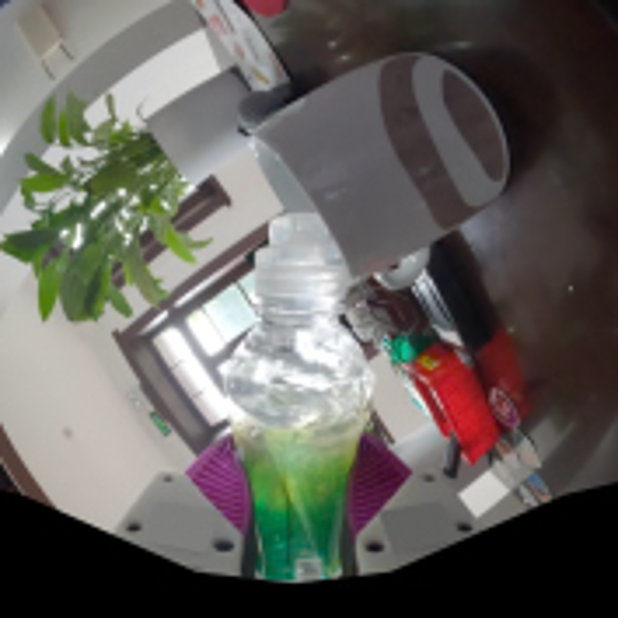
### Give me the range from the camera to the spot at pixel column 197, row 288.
3.37 m

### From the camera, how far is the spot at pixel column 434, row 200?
0.11 m

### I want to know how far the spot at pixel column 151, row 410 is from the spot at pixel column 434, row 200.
3.96 m

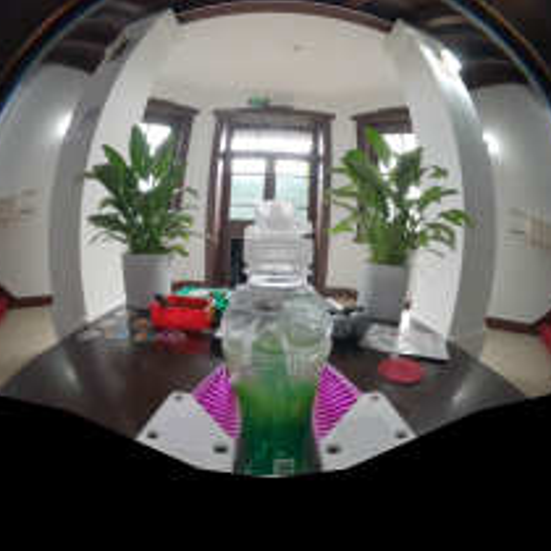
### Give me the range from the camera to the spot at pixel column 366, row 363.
0.38 m

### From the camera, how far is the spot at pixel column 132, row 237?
0.57 m

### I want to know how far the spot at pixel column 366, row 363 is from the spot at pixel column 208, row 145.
3.73 m

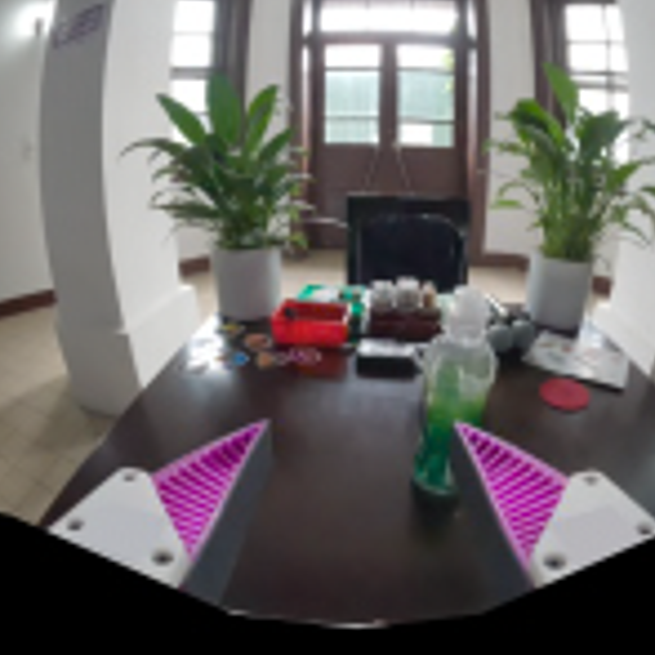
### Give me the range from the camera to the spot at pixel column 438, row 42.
2.90 m

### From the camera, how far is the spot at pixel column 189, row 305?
1.91 m

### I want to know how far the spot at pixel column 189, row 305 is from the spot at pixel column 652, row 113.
2.28 m

